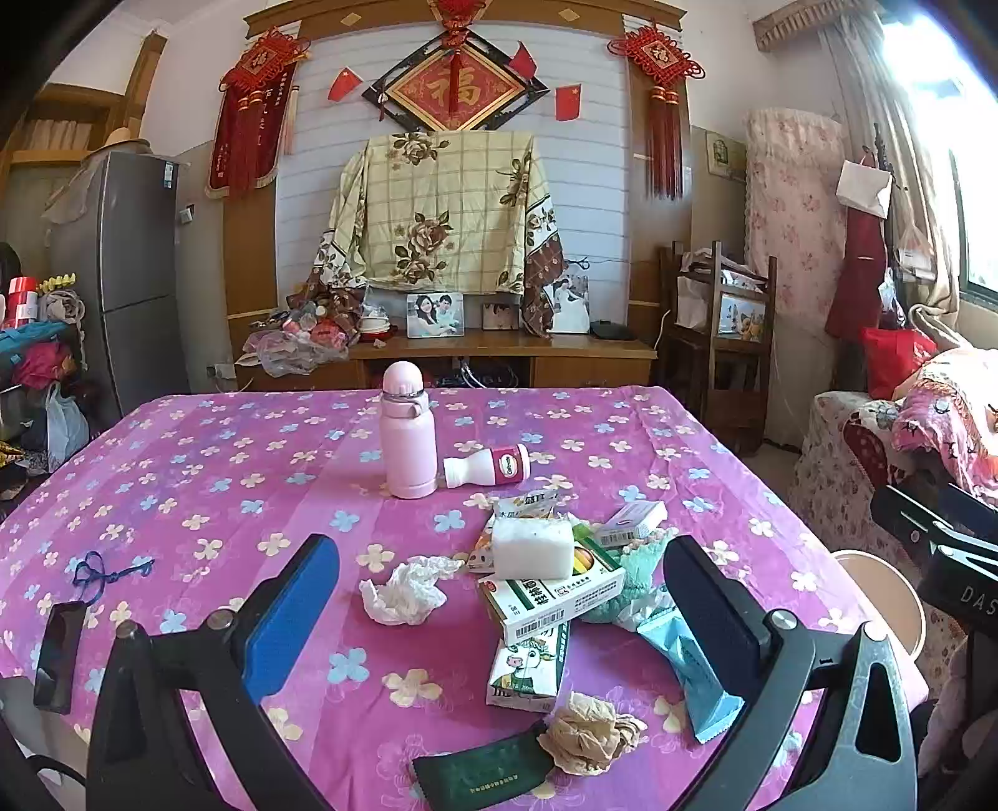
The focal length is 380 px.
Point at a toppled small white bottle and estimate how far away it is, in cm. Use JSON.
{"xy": [490, 468], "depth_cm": 49.0}
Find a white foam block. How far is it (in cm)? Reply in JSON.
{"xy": [532, 548], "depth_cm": 25.8}
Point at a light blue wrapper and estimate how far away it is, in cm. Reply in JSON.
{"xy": [690, 671], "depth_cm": 22.4}
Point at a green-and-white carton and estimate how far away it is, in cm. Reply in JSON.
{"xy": [556, 602], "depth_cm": 24.8}
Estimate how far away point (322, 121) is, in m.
1.277
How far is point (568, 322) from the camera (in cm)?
177.3
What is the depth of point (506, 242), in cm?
149.8
